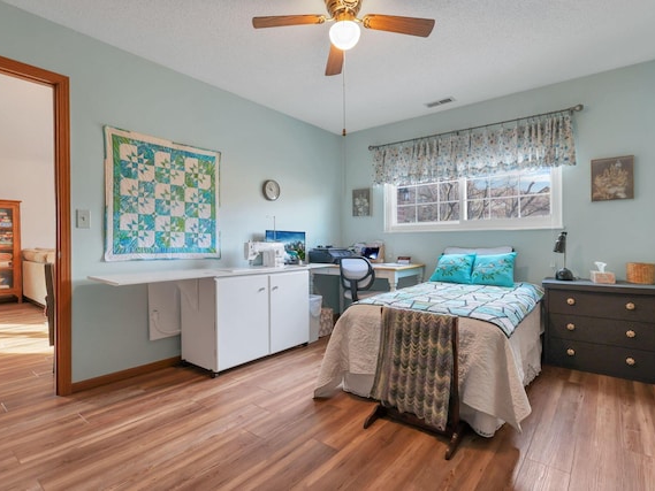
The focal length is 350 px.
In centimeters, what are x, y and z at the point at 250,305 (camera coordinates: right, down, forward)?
(-65, 50, 288)

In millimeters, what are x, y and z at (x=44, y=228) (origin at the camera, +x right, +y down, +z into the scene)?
(-5125, -312, 6172)

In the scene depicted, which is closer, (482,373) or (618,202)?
(482,373)

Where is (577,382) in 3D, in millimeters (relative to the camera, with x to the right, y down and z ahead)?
(1855, 1019, 2616)

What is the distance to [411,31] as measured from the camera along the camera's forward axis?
1969mm

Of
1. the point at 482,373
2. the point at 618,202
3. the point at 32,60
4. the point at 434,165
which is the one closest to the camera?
the point at 482,373

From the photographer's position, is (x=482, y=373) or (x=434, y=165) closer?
(x=482, y=373)

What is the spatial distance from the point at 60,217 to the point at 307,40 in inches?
84.4

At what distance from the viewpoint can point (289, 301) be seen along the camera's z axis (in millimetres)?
3238

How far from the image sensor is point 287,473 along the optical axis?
5.18 feet

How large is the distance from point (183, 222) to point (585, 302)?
3.38 metres

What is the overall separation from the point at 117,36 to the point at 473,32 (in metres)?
2.52

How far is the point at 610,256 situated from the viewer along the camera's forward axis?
3.07 m

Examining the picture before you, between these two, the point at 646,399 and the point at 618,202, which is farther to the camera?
the point at 618,202

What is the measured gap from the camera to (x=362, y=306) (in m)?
2.32

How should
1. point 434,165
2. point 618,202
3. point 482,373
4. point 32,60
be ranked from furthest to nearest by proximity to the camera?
point 434,165
point 618,202
point 32,60
point 482,373

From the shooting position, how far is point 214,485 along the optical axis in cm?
149

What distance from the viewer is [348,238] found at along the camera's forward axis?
4846 mm

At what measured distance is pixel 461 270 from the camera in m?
3.37

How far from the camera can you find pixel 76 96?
2.41 metres

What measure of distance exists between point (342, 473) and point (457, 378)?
75cm

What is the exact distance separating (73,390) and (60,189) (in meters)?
1.40

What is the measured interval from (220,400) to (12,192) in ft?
20.4
